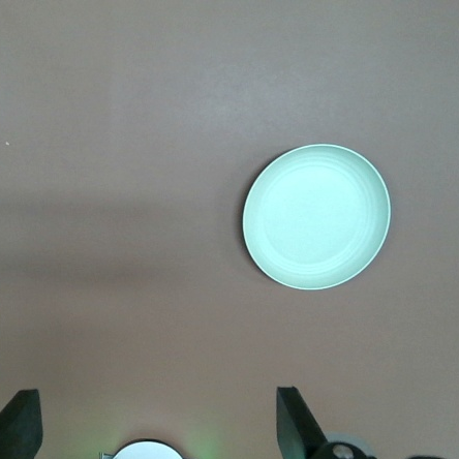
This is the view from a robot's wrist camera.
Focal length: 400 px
(1) How wide is the plate at 317,206, so I know how far to open the claw (cm)? Leave out the unit.
Solution: 22.1
(2) Quick one: depth of the plate at 317,206 (cm)? Leave out the unit.
Solution: 61.7
